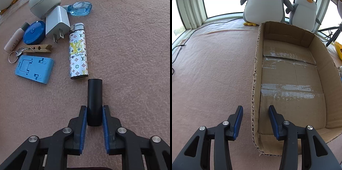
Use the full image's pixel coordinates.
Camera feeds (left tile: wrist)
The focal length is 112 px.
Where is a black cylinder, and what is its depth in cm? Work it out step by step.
Position in the image: (94, 95)
Edge pixels: (94, 126), (95, 78)
Apparent span = sqrt((95 - 94)^2 + (126 - 78)^2) = 48 px
True span ≈ 5.3 cm
Distance from the camera = focal length * true span / apparent span = 112 * 5.3 / 48 = 12.4 cm
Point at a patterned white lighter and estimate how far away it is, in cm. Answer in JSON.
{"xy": [78, 54], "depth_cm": 13.5}
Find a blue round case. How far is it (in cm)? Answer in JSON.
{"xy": [33, 32], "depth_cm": 15.8}
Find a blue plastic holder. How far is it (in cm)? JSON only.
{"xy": [33, 69], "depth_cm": 14.9}
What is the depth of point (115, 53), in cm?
13.7
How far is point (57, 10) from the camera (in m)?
0.139
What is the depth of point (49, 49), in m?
0.154
